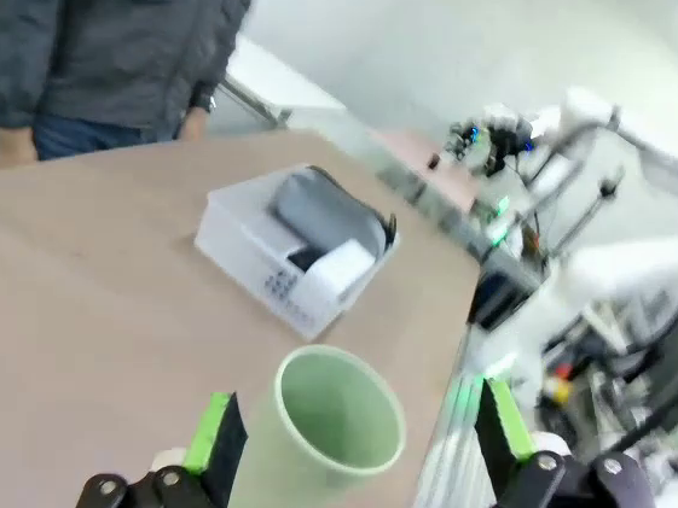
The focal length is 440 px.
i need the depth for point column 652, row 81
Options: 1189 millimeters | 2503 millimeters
2503 millimeters
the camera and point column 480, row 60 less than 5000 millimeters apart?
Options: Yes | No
Yes
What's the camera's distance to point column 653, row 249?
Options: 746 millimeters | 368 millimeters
746 millimeters
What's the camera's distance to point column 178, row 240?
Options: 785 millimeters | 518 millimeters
518 millimeters
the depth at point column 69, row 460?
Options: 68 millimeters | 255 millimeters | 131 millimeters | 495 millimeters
255 millimeters
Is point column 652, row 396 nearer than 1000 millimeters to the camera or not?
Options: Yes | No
No
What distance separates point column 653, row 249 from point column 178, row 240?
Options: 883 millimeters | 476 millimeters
883 millimeters
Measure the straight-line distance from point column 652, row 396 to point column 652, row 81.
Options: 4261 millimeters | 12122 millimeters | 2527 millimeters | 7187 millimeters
2527 millimeters
